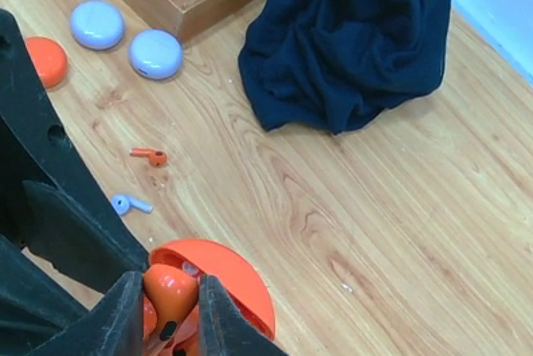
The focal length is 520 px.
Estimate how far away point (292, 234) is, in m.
0.451
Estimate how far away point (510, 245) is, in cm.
49.1
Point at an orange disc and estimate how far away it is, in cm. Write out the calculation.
Position in the image: (46, 54)
Endpoints: (38, 36), (60, 81)
Size in pixels = √((60 - 38)² + (81 - 36)²) = 50 px
Physical size ≈ 4.5 cm
Distance from the camera = focal length × physical size / size in pixels = 520 × 4.5 / 50 = 46.8 cm
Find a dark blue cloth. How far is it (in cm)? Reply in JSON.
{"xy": [348, 38], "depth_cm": 45.1}
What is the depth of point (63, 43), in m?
0.486
